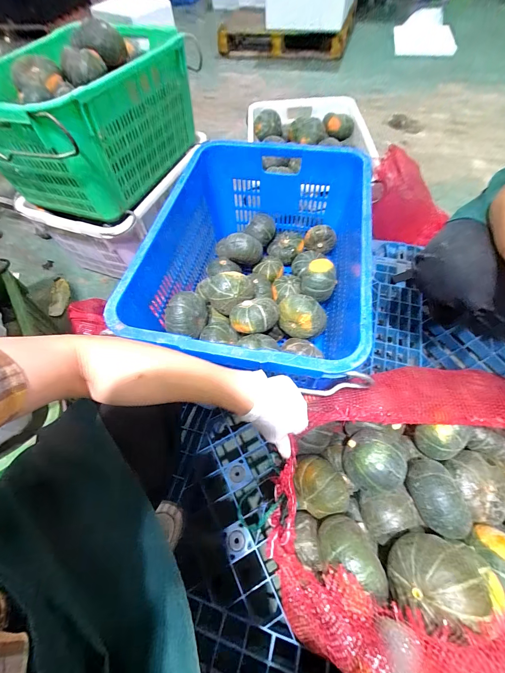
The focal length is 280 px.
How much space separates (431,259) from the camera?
48.5cm

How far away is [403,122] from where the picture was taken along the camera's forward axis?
1.526 m

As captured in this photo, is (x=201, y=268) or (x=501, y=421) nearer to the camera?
(x=501, y=421)

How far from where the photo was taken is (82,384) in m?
0.313

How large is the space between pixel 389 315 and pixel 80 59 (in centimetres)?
100.6

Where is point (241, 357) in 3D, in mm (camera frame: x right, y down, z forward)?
(-16, 30, 407)

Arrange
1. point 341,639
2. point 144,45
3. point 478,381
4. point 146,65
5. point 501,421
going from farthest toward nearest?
point 144,45
point 146,65
point 478,381
point 501,421
point 341,639

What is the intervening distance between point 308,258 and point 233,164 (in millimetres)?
322

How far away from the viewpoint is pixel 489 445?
0.466 meters

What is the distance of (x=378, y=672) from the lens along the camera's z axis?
0.304m

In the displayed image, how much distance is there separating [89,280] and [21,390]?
3.221 ft

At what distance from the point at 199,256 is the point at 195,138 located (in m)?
0.546

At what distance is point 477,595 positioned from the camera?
0.291m

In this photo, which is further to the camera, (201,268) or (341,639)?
(201,268)

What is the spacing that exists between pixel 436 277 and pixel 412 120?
161.9 cm

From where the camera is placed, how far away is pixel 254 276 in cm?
75.0

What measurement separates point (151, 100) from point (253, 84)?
56.80 inches

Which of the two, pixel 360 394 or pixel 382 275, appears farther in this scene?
pixel 382 275

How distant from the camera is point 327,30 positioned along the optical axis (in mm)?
1108

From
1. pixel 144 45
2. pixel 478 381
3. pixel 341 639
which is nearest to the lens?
pixel 341 639

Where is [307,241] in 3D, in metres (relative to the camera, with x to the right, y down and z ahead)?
(0.162, -0.278, 0.822)

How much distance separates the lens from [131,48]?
29.22 inches

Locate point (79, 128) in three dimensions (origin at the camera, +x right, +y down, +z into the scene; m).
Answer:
(-0.384, -0.463, 0.622)
